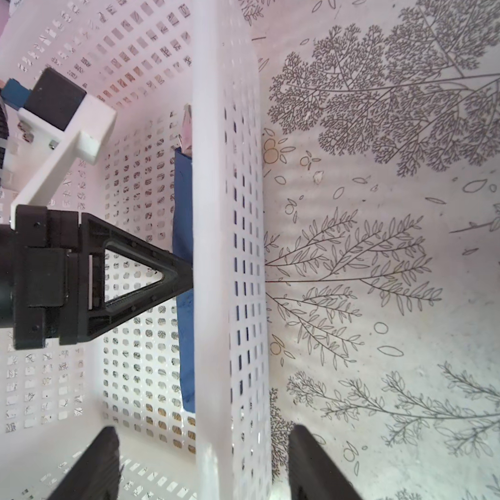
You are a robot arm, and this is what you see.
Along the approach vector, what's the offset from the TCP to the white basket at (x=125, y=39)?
21.3 cm
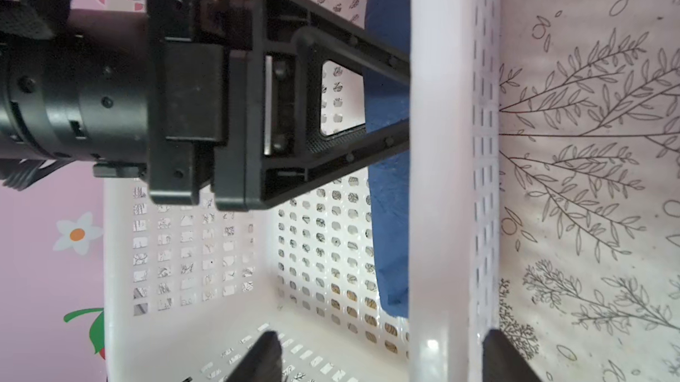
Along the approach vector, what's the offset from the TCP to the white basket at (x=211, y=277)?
14.4 cm
